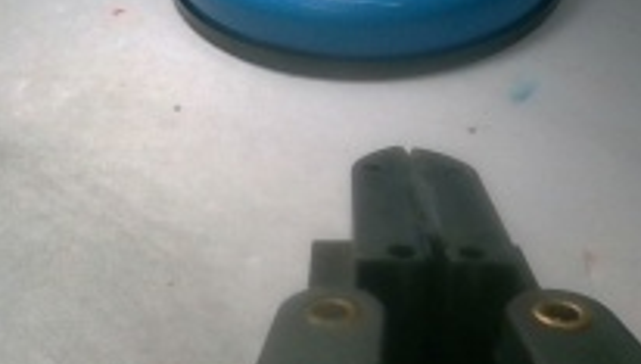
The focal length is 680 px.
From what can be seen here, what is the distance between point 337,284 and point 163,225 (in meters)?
0.097

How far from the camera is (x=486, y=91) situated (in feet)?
0.642

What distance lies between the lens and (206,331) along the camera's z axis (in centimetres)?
14.9

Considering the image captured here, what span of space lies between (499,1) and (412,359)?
0.148 m

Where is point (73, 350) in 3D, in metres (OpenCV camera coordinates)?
(-0.053, 0.036, 0.148)

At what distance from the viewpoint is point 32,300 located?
158 mm

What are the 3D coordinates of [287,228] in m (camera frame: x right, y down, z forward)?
(-0.008, 0.011, 0.167)

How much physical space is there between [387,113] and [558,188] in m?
0.052

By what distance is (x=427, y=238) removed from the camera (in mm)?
81

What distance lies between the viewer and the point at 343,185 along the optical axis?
0.175m

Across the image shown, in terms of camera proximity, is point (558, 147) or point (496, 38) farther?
point (496, 38)

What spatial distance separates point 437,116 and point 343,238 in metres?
0.050

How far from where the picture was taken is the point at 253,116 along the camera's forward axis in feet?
0.643

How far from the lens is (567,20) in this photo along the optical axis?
21.7 centimetres

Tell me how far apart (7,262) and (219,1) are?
3.84 inches

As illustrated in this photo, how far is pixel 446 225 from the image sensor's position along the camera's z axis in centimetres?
8.2

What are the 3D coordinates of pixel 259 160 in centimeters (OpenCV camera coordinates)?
(-1.6, -0.6, 18.3)

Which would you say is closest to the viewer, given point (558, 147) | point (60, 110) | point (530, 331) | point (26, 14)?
point (530, 331)

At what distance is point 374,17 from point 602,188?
0.078 m

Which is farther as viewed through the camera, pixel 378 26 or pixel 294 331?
pixel 378 26

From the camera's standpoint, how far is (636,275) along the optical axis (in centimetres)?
15.0

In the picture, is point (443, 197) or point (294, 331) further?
point (443, 197)

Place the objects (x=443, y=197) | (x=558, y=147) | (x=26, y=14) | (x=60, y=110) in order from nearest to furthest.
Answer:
1. (x=443, y=197)
2. (x=558, y=147)
3. (x=60, y=110)
4. (x=26, y=14)
